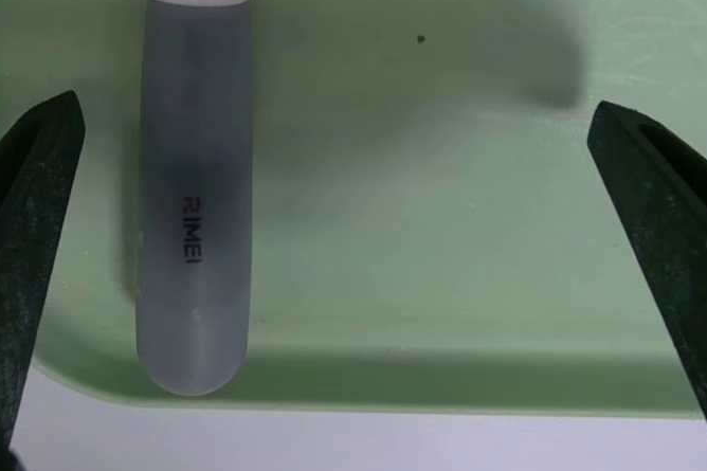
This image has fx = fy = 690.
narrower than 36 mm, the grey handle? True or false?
true

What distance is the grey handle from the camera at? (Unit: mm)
around 115 mm

